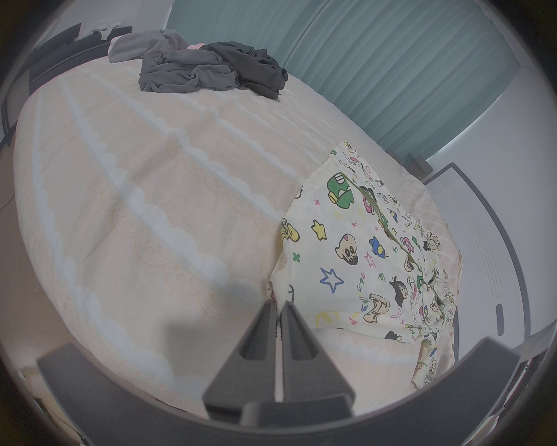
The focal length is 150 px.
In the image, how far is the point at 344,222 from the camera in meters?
0.18

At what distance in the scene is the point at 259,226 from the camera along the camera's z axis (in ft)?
0.43

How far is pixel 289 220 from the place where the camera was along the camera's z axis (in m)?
0.14

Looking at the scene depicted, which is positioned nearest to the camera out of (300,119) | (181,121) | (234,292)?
(234,292)

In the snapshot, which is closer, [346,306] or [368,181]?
[346,306]

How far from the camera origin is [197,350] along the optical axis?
0.07 metres

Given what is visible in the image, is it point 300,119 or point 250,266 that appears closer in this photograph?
point 250,266

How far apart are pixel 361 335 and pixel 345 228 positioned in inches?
4.86

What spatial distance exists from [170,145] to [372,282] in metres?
0.28

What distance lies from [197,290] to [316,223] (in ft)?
0.39

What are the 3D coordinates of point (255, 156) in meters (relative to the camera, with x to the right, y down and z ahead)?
(-0.028, -0.083, 0.178)

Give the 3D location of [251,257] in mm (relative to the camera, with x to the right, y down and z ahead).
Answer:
(-21, 27, 115)

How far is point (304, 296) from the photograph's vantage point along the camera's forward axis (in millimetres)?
104

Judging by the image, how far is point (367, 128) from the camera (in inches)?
46.93

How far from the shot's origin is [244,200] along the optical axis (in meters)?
0.14

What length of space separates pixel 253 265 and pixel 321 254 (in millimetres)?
61

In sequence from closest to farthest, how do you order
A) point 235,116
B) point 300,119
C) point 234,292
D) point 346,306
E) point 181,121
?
point 234,292
point 346,306
point 181,121
point 235,116
point 300,119

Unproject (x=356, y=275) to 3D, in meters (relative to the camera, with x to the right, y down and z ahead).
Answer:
(0.088, 0.058, 0.151)

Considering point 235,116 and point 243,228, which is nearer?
point 243,228

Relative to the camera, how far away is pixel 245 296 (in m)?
0.10

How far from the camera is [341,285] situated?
130 mm

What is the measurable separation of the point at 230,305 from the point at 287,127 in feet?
0.99

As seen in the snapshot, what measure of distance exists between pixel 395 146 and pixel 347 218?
174.0cm
